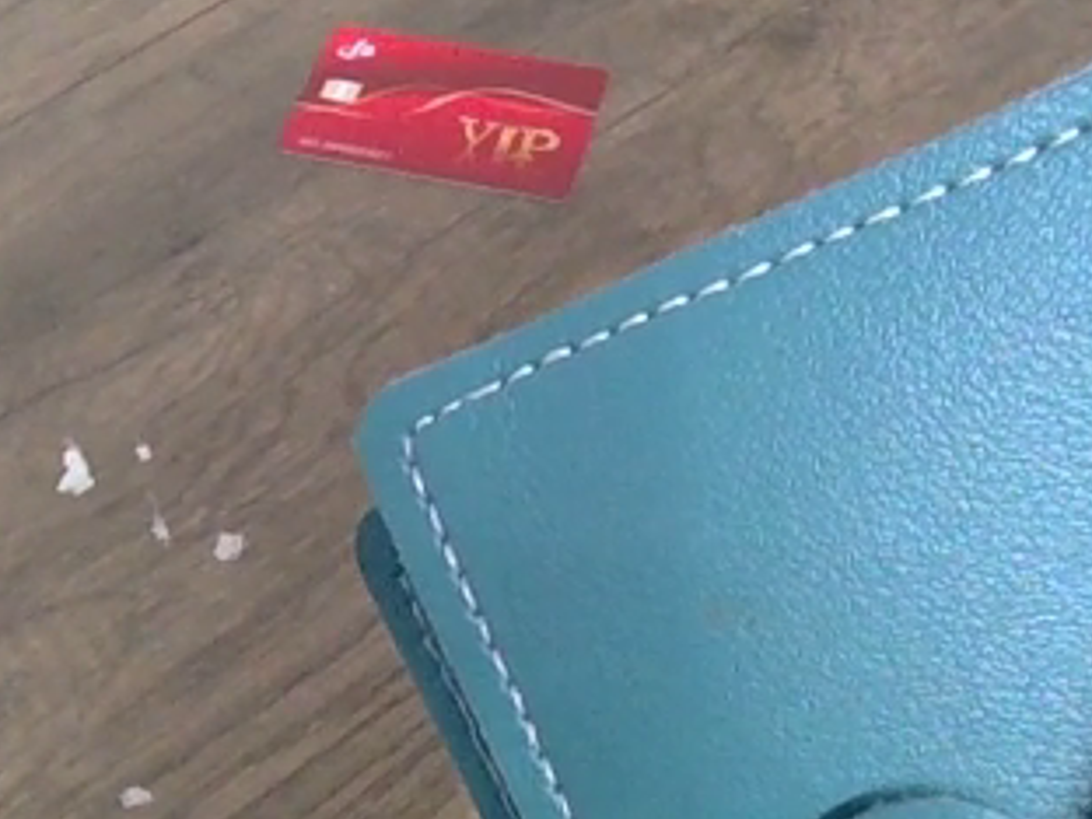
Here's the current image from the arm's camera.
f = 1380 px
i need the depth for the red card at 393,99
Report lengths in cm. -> 39.8 cm.
